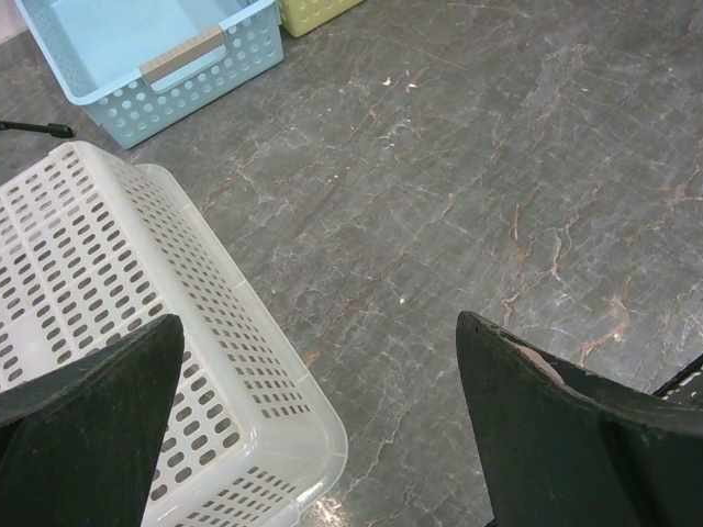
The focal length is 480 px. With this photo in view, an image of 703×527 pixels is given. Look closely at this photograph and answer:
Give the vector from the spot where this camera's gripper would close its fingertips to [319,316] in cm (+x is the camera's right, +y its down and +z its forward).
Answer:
(-1.6, 2.4, 23.8)

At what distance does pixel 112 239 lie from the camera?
0.311 m

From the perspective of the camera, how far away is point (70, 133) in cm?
47.4

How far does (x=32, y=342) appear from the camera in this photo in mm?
287

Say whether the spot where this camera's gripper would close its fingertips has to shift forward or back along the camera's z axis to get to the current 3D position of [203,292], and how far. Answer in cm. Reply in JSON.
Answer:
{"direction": "forward", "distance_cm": 18.4}

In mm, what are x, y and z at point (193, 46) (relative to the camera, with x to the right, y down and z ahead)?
(-137, -188, 402)

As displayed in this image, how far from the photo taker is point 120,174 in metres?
0.361

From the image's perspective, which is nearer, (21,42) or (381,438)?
(381,438)

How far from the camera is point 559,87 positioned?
1.497ft

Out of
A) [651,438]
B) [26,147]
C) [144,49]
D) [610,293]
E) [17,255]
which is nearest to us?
[651,438]

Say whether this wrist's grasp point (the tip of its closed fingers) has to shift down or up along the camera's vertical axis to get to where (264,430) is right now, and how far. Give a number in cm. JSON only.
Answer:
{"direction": "down", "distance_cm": 7.6}

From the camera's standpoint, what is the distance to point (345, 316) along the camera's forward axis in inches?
15.18

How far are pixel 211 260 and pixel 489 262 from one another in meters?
0.234

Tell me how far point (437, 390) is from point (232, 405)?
16.2 cm

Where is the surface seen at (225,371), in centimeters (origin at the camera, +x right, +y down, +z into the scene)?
(-7.5, 6.4, 27.7)

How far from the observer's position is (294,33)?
19.57 inches

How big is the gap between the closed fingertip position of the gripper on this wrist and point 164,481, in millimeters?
170

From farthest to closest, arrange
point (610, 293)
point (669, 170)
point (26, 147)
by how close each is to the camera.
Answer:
point (26, 147), point (669, 170), point (610, 293)

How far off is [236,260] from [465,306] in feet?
0.643

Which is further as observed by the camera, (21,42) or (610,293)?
(21,42)

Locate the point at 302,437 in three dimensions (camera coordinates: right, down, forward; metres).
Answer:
(-0.032, 0.113, 0.307)

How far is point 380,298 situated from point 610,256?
0.186 meters

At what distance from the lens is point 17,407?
0.246ft

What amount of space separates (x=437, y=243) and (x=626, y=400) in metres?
0.324

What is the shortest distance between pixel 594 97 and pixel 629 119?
37 mm

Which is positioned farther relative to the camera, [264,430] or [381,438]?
[381,438]

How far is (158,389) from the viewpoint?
12.3 centimetres
